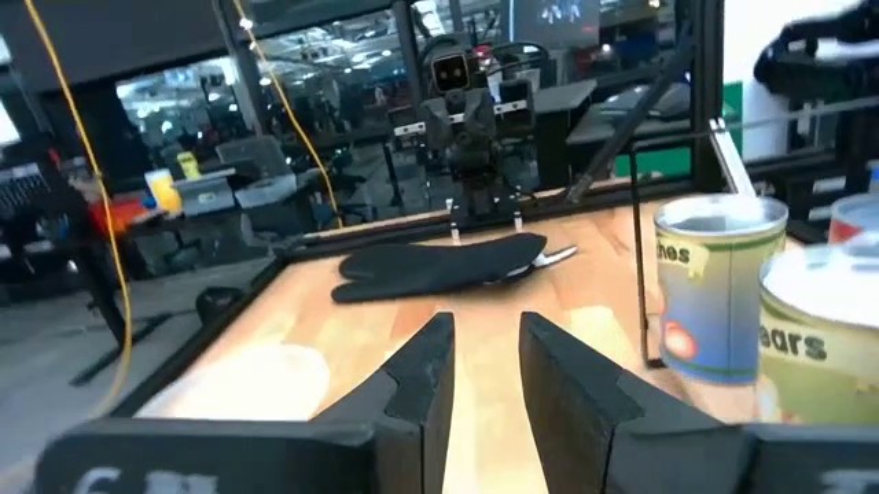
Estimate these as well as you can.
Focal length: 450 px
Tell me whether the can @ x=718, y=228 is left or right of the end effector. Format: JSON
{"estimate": "right"}
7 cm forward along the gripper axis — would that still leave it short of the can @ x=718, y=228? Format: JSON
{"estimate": true}
